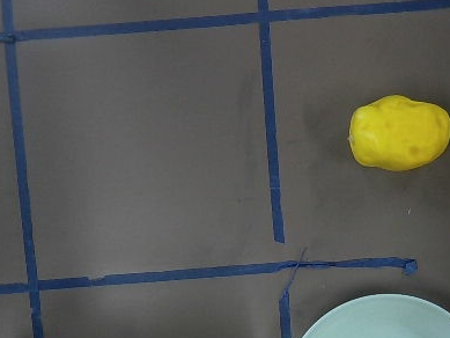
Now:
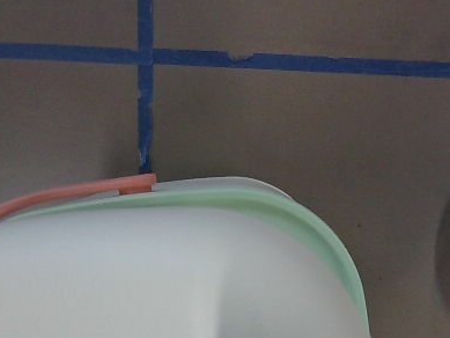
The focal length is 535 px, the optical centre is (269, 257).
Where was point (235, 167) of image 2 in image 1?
out of view
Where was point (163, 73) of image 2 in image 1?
[46, 295]
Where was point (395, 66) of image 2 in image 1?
[203, 272]
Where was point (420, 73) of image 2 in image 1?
[221, 274]
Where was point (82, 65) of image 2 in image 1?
out of view
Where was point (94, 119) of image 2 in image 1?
[3, 331]
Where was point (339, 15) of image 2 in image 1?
[159, 244]
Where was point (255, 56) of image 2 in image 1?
[106, 277]
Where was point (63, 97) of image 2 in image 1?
out of view
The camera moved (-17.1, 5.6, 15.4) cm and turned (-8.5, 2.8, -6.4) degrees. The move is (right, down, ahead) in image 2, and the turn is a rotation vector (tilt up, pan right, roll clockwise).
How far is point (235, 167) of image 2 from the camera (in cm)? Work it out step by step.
In image 1: out of view, so can't triangulate
Depth ≈ 37.0 cm
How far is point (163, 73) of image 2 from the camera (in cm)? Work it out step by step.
In image 1: (46, 295)
Lens distortion: small
With the camera's turn undone = (46, 295) rotated by (8.5, -2.8, 6.4) degrees = (15, 188)
Disparity in x = 15 − 163 = -148 px
Pixels from centre = 15 − 269 = -254 px
Depth = (focal length × move right − pixels from centre × move ahead) ÷ disparity = (535 × (-17.1) − (-254) × 15.4) ÷ (-148) = (-9148.5 − (-3911.6)) ÷ (-148) = -5236.9 ÷ (-148) = 35.4 cm
